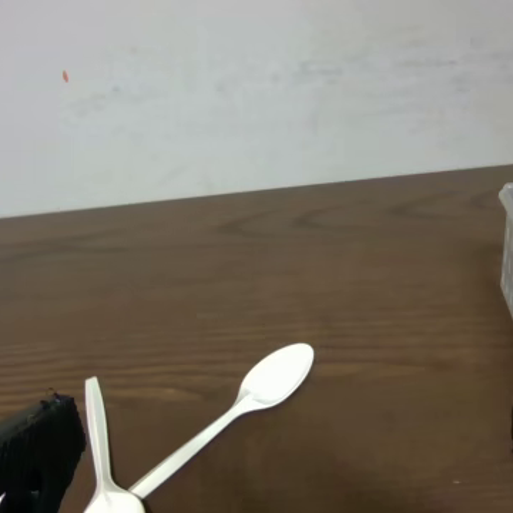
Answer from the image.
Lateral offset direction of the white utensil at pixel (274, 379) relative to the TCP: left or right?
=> Left
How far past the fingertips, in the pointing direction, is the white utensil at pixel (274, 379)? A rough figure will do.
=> 18 centimetres
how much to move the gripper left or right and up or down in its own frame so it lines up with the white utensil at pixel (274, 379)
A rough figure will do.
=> Left by 1 centimetre; down by 14 centimetres
